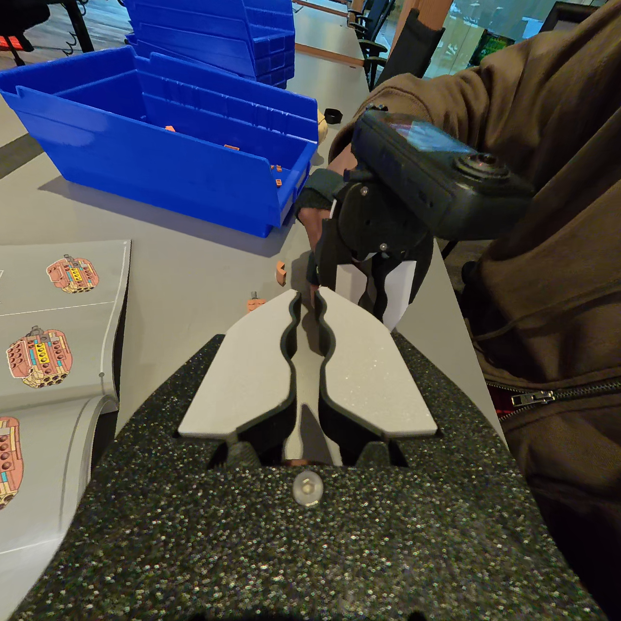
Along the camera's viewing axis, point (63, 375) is 0.18 meters out.
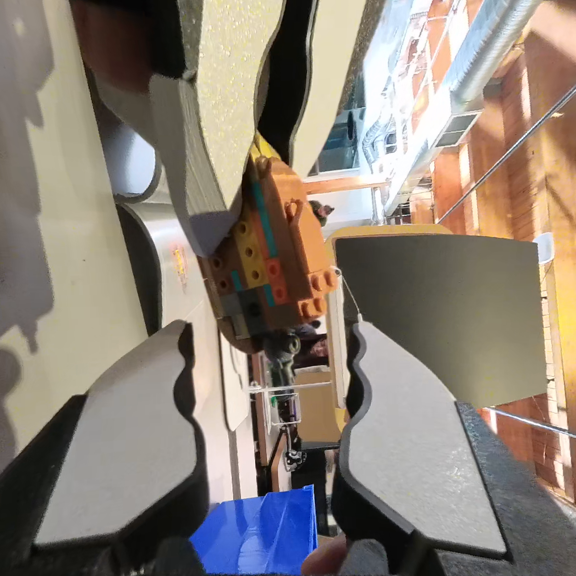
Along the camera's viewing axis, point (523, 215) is 4.45 meters out.
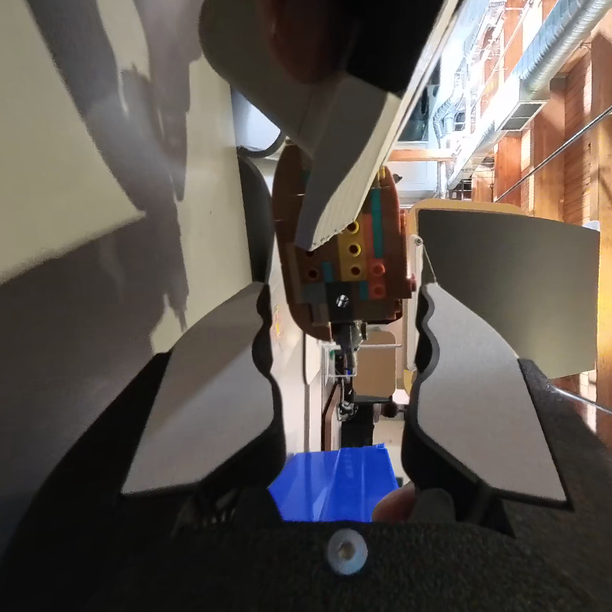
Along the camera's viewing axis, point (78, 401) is 0.10 meters out.
